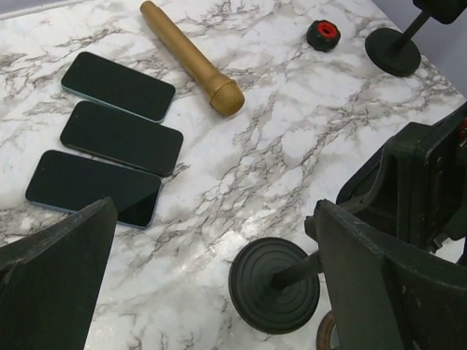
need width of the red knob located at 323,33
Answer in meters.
0.058 m
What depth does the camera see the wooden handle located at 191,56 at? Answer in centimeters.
53.7 cm
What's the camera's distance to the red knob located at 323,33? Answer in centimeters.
64.9 cm
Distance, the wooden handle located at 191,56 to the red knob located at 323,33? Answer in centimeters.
26.0 cm
